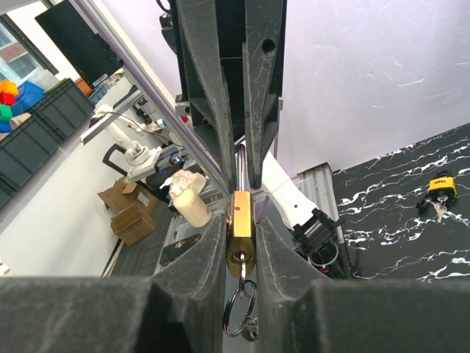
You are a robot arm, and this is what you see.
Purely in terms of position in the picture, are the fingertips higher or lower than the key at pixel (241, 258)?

higher

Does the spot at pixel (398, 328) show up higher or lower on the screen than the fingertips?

lower

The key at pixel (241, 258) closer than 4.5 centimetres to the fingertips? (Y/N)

Y

